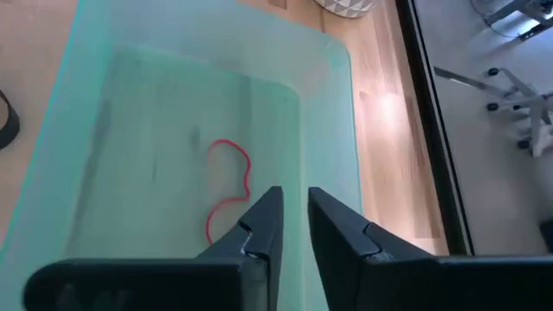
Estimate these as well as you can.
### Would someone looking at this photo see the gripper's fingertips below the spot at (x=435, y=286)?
no

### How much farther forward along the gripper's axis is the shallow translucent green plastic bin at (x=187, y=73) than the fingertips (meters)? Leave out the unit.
0.150

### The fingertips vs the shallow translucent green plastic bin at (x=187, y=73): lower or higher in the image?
lower

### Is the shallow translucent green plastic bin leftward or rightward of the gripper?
left

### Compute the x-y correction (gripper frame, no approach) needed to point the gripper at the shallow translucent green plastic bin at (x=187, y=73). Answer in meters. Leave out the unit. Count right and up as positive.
-0.085, 0.036

